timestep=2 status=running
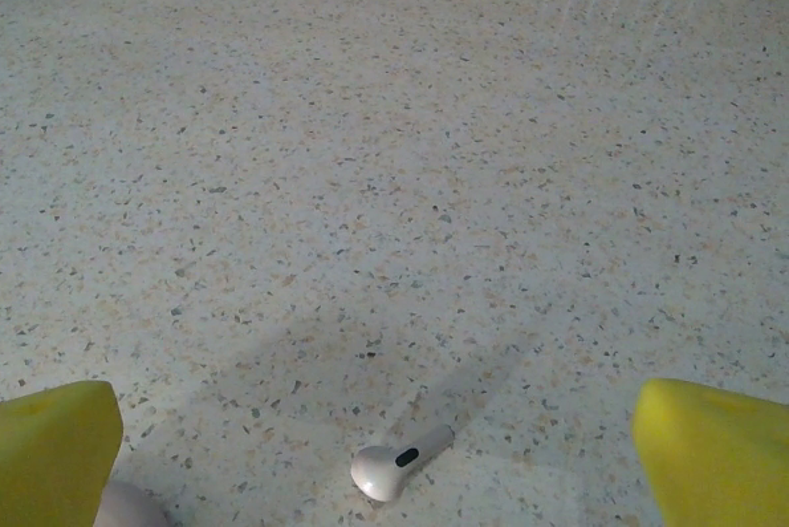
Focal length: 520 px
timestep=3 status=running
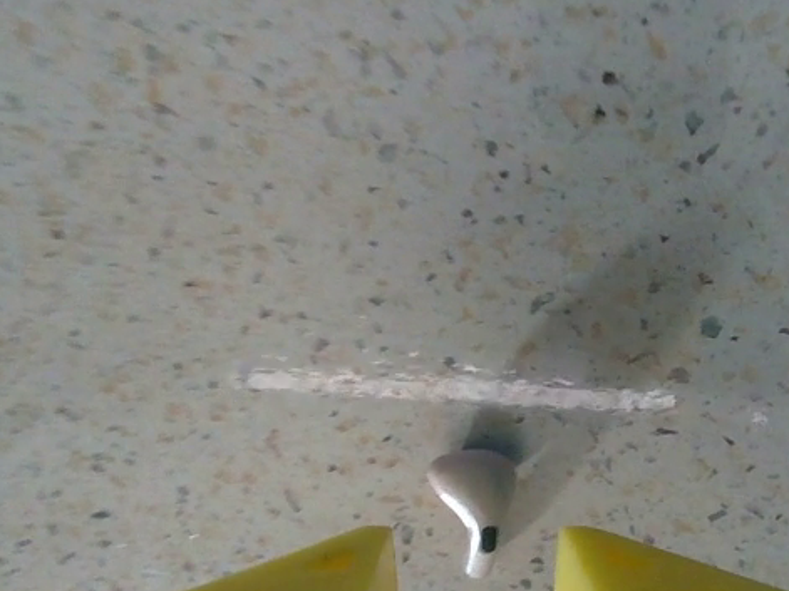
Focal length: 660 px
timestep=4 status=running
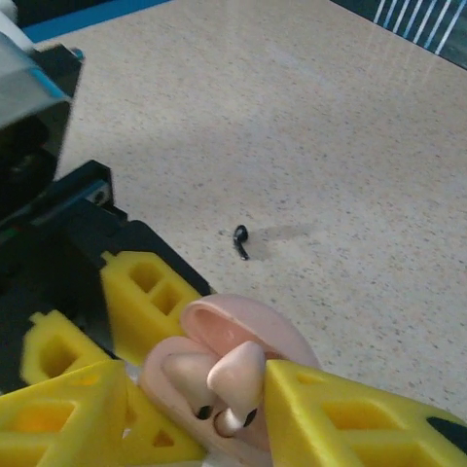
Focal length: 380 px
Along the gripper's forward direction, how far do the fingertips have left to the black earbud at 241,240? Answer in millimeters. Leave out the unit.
245
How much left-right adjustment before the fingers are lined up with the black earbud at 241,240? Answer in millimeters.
right 47
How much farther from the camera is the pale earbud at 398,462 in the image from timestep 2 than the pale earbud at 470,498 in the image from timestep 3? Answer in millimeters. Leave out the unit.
28
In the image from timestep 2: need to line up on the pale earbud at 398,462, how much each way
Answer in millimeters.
right 8, down 57
